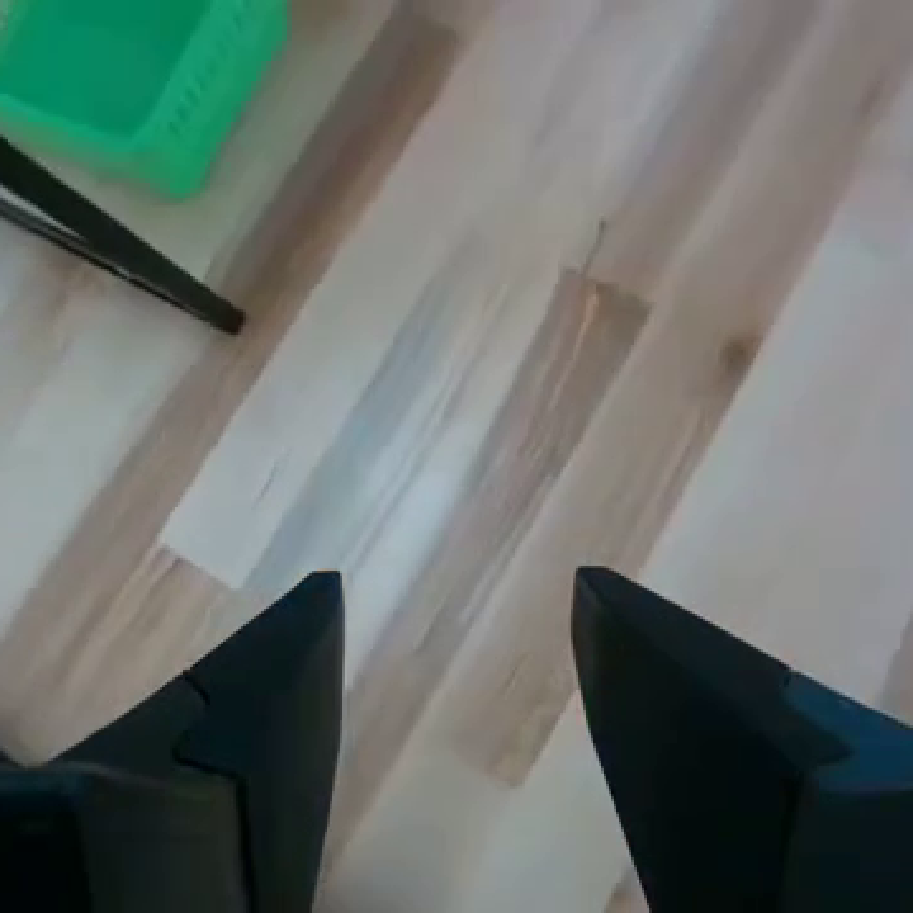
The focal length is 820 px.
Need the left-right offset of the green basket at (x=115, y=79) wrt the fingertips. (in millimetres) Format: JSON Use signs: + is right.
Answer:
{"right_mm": -129}
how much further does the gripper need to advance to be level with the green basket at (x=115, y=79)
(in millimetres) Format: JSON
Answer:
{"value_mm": 300}
